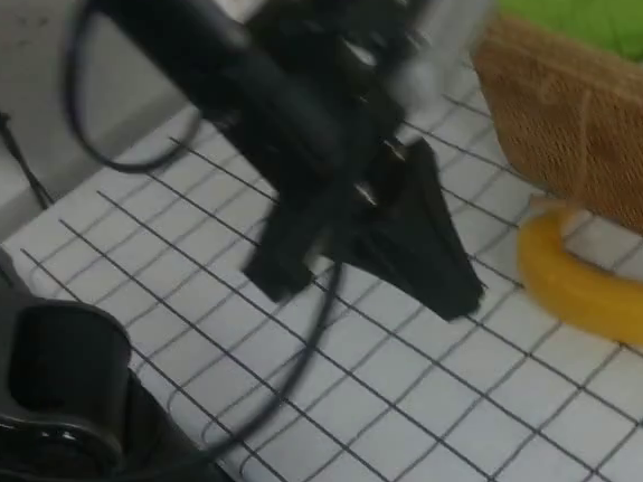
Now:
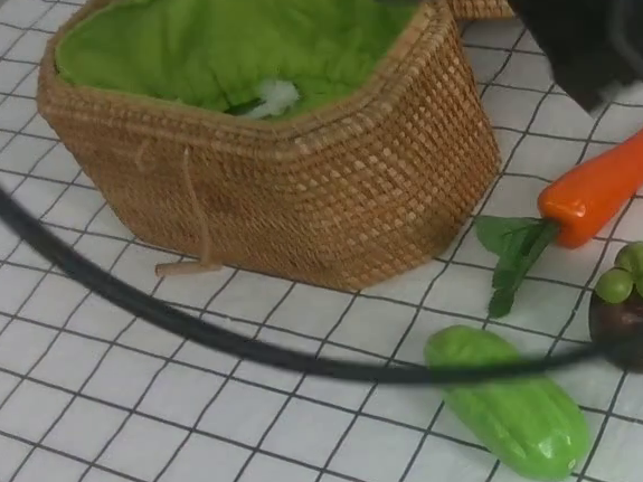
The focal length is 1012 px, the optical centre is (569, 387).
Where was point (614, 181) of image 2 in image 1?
out of view
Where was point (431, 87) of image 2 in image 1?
out of view
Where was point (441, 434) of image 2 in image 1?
out of view
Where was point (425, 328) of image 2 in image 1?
out of view
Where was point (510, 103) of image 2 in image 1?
out of view
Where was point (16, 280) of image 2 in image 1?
hidden
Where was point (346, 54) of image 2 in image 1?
out of view
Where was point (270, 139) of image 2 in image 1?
out of view
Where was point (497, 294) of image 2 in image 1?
out of view
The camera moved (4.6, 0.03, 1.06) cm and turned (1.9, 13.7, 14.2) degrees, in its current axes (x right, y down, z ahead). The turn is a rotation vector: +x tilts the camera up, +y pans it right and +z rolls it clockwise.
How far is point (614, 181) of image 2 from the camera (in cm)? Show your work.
Match in image 1: out of view, so can't triangulate
Estimated depth ≈ 61.3 cm
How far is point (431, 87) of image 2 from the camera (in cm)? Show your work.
Match in image 1: out of view, so can't triangulate
Estimated depth ≈ 58.2 cm
